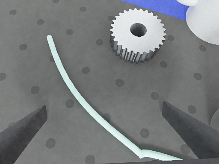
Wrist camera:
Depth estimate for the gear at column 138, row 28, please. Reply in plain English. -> As far as I can tell, the gear at column 138, row 28 is 156mm from the camera.
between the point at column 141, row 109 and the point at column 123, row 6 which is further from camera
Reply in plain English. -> Of the pair the point at column 141, row 109 and the point at column 123, row 6, the one farther out is the point at column 123, row 6.
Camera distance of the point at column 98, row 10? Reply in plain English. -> The photo places the point at column 98, row 10 at a depth of 179mm.
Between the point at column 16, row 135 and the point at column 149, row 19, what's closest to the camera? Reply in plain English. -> Of the point at column 149, row 19 and the point at column 16, row 135, the one nearer the lens is the point at column 16, row 135.
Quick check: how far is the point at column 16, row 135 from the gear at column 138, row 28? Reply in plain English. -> The vector from the point at column 16, row 135 to the gear at column 138, row 28 has a length of 145mm.
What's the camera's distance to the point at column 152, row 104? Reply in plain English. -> Relative to the camera, the point at column 152, row 104 sits at a depth of 140mm.
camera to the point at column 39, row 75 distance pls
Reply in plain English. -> Looking through the camera, the point at column 39, row 75 is about 147mm away.
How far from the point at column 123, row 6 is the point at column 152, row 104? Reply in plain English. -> The point at column 152, row 104 and the point at column 123, row 6 sit about 130mm from each other.
